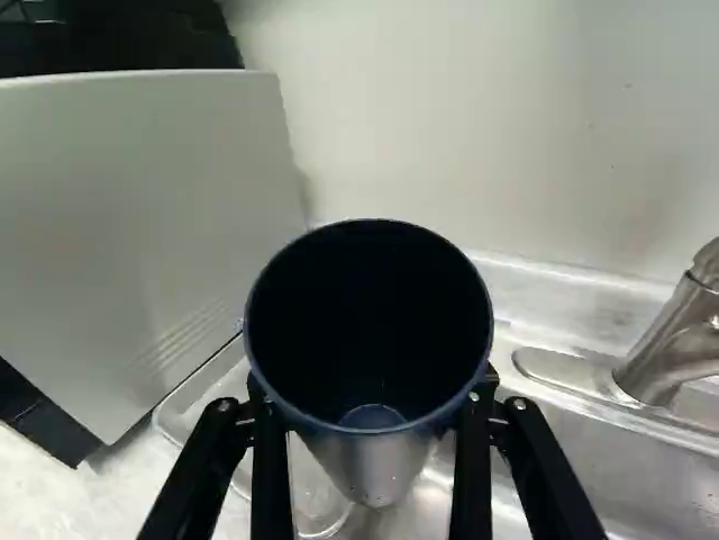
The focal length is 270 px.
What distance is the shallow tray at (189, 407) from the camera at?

307 millimetres.

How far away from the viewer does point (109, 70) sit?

209 millimetres.

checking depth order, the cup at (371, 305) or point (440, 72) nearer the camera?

The cup at (371, 305).

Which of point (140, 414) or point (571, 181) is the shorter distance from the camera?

Point (140, 414).

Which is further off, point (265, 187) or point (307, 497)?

Point (265, 187).

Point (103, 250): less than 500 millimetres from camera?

Yes.

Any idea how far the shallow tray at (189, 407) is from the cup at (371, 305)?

293 millimetres.

